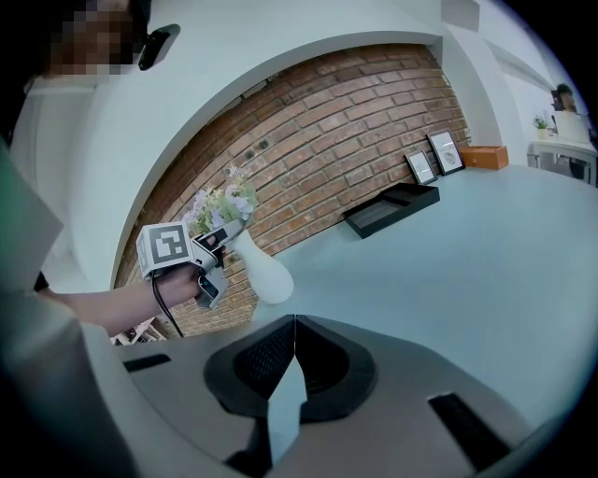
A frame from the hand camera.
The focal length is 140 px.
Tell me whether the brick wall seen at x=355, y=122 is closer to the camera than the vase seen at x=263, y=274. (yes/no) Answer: no
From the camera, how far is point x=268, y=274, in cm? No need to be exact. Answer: 34 cm
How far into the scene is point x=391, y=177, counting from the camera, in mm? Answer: 519 mm
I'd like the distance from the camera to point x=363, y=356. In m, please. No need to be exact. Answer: 0.05 m
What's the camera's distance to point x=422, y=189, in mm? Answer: 385 mm
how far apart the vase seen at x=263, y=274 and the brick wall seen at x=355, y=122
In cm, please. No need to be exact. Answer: 66 cm
